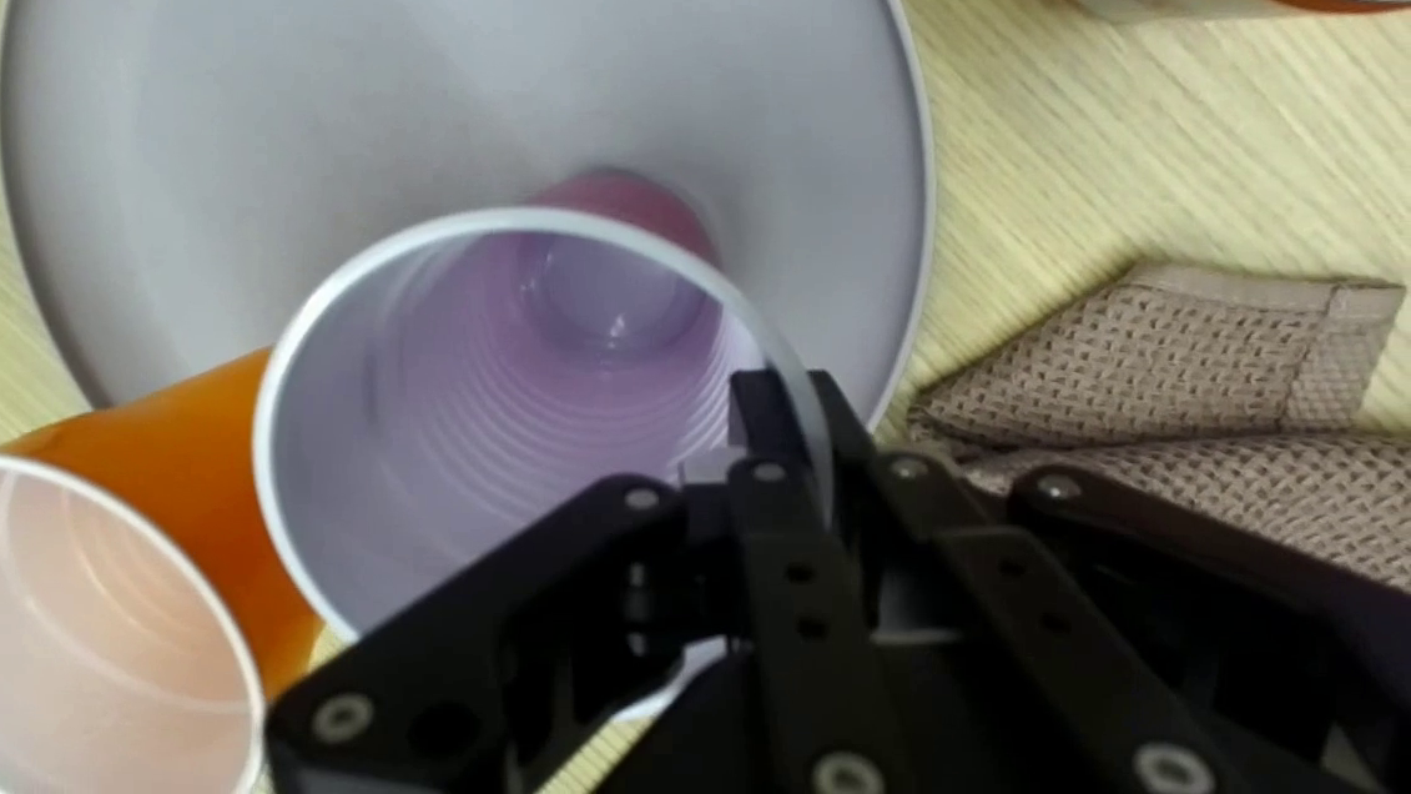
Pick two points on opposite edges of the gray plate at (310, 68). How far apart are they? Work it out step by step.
Real span ≈ 26.4 cm
Edge pixels: (0, 154), (928, 154)
Span in pixels = 928 − 0 = 928 px
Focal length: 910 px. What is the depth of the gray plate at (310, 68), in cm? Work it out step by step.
Distance from the camera = focal length × real span / span in pixels = 910 × 26.4 / 928 = 25.9 cm
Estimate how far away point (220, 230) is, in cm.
27.0
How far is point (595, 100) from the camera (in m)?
0.239
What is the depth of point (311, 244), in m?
0.266
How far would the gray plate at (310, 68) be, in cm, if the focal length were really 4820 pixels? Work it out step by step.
Distance from the camera = focal length × real span / span in pixels = 4820 × 26.4 / 928 = 137.1 cm
